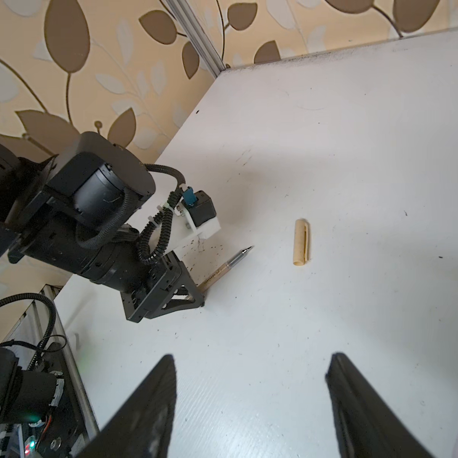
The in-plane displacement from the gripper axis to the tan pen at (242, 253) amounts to 1.1 cm left and 11.5 cm down.
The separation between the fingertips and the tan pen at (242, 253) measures 27.3 cm.
